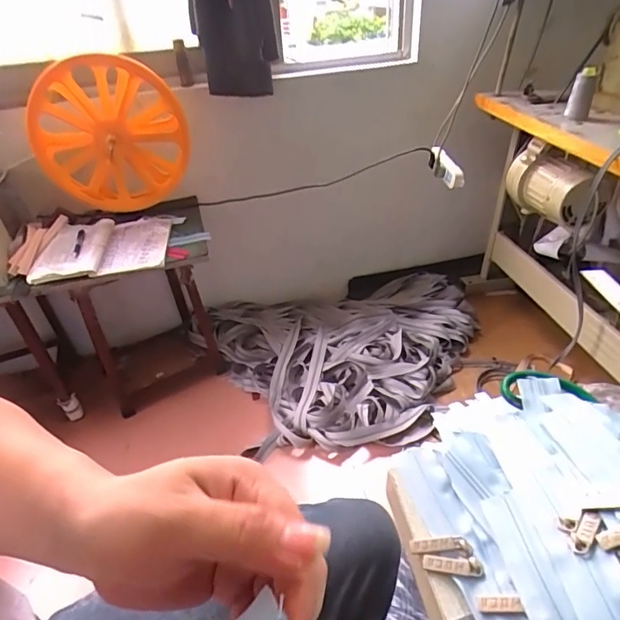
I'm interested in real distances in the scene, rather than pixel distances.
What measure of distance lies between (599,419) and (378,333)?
3.573 ft

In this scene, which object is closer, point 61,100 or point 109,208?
point 61,100

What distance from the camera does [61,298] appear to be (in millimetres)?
1313

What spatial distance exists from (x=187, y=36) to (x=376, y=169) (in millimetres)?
601

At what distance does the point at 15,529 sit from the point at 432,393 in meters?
1.215

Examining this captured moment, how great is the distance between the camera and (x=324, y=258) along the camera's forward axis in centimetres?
164.2

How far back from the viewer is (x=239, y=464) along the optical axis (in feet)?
0.728

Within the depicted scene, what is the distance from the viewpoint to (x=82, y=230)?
1117 mm

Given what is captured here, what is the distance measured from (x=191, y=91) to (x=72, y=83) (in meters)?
0.281

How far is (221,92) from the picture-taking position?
1.072m

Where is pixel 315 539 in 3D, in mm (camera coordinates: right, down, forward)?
(2, 95, 185)

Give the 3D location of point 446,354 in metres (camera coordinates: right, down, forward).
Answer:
(0.435, 0.142, 1.433)

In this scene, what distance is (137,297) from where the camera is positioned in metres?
1.394

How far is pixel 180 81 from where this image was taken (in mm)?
1139

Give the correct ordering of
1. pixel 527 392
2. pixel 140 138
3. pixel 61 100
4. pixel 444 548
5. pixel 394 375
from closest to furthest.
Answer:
pixel 444 548 < pixel 527 392 < pixel 61 100 < pixel 140 138 < pixel 394 375

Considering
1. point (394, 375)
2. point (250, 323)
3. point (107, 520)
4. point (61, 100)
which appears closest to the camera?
point (107, 520)

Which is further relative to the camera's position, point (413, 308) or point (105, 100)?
point (413, 308)

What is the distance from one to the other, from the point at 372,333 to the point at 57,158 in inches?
38.45

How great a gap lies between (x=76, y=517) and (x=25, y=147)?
3.539ft

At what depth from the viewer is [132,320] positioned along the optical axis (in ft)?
4.741

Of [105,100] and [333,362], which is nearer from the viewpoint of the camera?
[105,100]

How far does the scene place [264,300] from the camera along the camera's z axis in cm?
189.1

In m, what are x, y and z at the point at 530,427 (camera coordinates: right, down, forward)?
(0.183, 0.098, 0.372)
